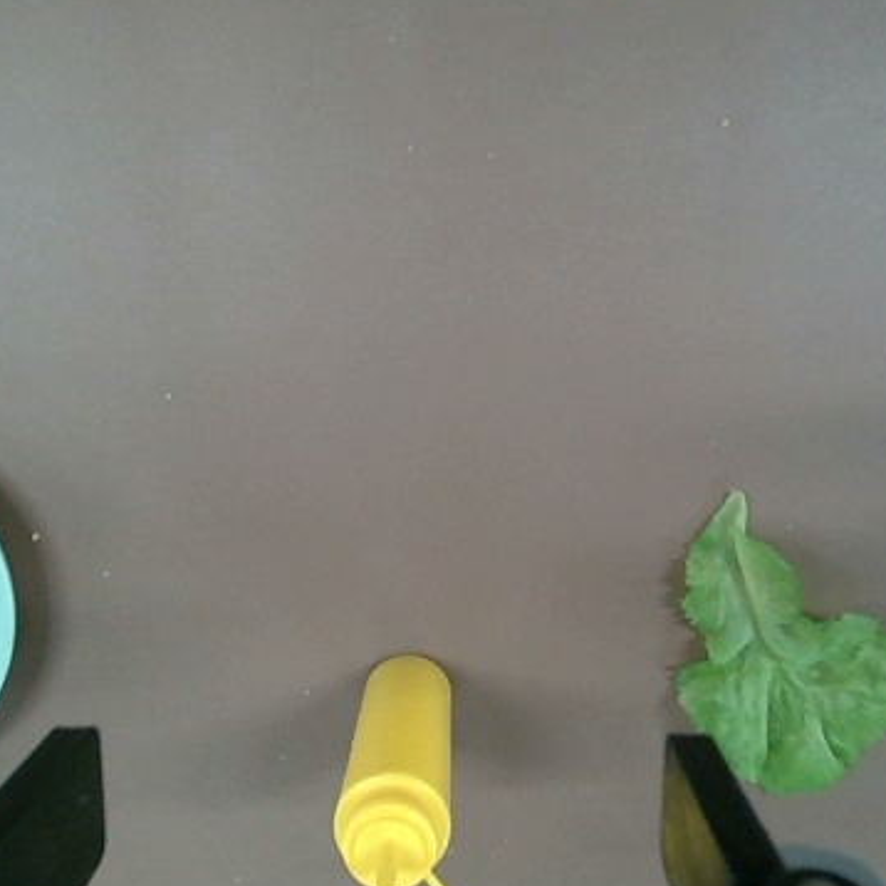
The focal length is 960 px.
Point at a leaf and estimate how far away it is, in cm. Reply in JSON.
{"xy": [798, 689], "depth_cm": 51.1}
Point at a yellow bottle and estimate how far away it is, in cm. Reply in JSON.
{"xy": [389, 822], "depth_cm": 37.3}
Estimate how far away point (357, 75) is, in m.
0.477
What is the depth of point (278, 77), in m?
0.477
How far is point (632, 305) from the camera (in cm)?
49.2
